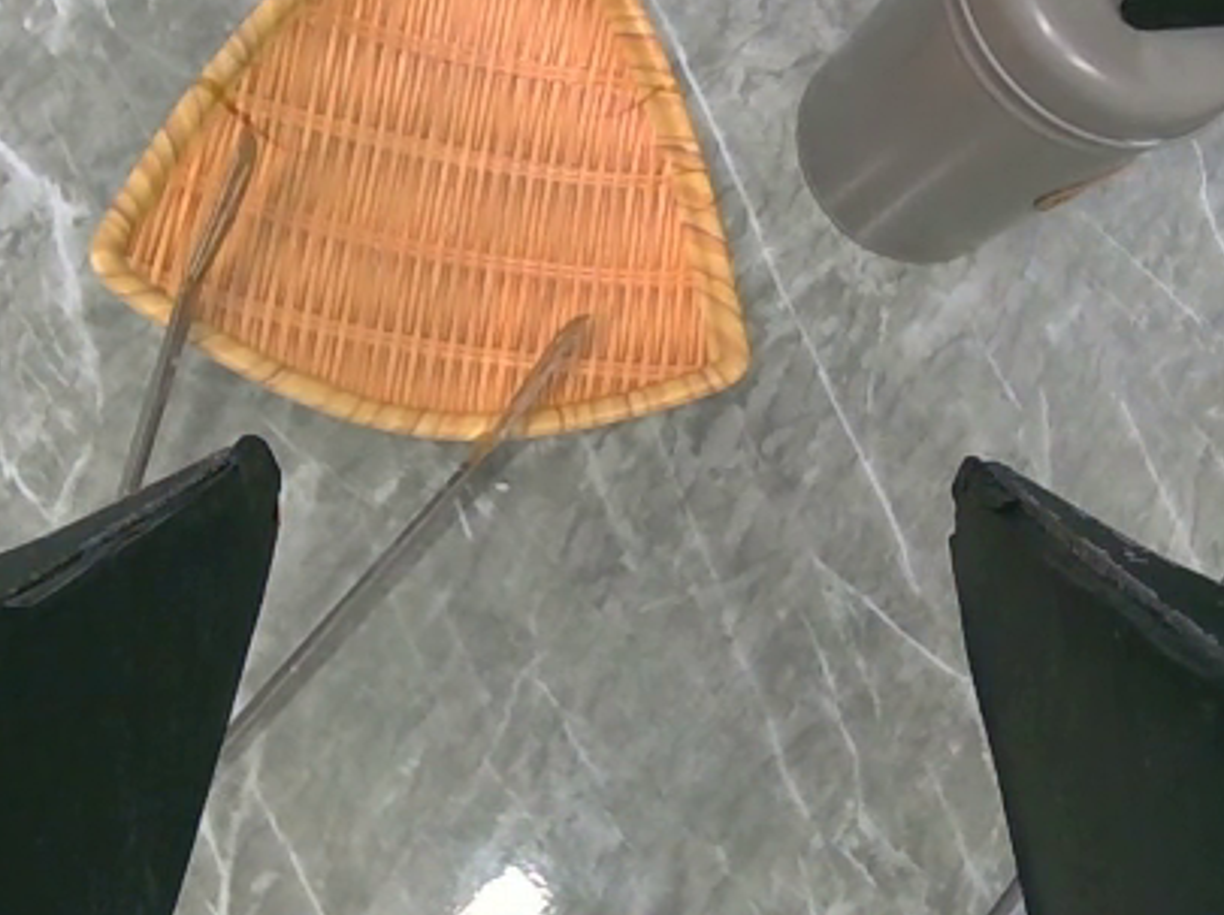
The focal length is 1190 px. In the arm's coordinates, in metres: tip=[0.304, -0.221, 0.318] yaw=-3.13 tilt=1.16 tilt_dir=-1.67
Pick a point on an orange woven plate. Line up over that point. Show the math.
Orange woven plate: pixel (476, 179)
Spot straight below the gripper: (438, 592)
Error right in the picture: about 0.004 m
Error up in the picture: about 0.158 m
Picture right, in the arm's axes = (cos(yaw), sin(yaw)) = (cos(-3.13), sin(-3.13)) = (-1.000, -0.012)
Picture up, in the arm's axes = (-sin(yaw), cos(yaw)) = (0.012, -1.000)
Move = error right * picture right + error up * picture up = 0.004 * (-1.000, -0.012) + 0.158 * (0.012, -1.000) = (-0.002, -0.158) m
Target = tip + move = (0.304, -0.221) + (-0.002, -0.158) = (0.302, -0.379) m
Distance to move = sqrt((-0.002)^2 + (-0.158)^2) = 0.158 m
Lined up already (within 0.02 m)? 0.158 >= 0.02, so no
